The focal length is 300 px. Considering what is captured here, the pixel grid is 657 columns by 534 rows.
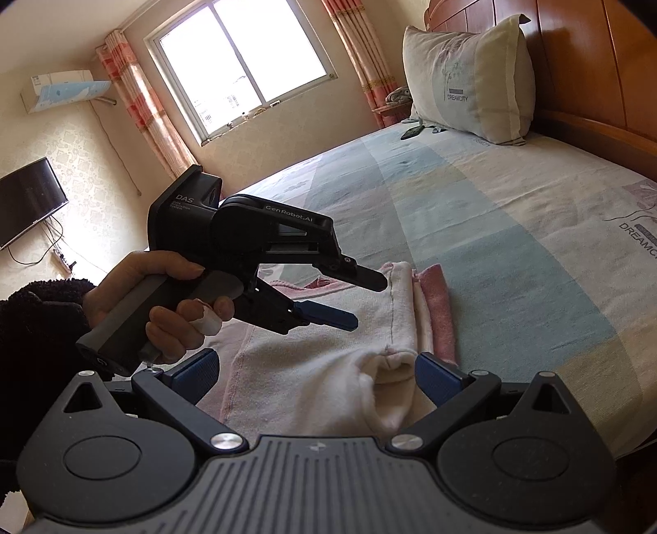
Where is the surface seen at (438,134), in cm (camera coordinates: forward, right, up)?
(93.4, 42.3, 51.3)

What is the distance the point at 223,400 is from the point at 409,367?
194 mm

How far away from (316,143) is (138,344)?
264.0cm

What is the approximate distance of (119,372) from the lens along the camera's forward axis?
16.8cm

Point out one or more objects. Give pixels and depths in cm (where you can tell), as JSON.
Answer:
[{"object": "pillow", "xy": [468, 78], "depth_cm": 60.6}, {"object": "window", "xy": [242, 69]}, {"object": "sweater", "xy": [320, 369], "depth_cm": 27.3}, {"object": "white cuff", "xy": [389, 369], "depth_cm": 24.1}, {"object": "TV", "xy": [28, 201]}]

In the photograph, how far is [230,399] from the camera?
29.5 cm

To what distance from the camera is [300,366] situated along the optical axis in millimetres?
292

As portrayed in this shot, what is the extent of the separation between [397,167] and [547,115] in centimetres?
46.4

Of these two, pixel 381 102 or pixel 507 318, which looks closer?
pixel 507 318

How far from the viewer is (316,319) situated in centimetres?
27.4

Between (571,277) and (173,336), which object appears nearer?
(173,336)

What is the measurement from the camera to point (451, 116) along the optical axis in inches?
31.18

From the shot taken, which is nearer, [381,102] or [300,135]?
[381,102]

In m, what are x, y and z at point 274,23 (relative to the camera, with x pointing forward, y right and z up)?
(2.041, -0.405, 2.344)

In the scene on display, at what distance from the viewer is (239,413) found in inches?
10.92

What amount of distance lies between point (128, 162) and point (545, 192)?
3215 mm

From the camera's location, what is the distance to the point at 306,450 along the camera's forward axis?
57mm

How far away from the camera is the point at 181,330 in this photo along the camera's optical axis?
0.194 meters
